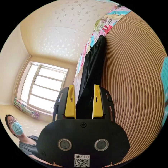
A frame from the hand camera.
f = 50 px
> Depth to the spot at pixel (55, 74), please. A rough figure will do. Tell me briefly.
2.2 m, roughly.
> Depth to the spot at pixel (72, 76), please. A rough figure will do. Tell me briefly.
2.1 m, roughly.
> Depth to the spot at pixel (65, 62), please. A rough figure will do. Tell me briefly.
2.2 m, roughly.
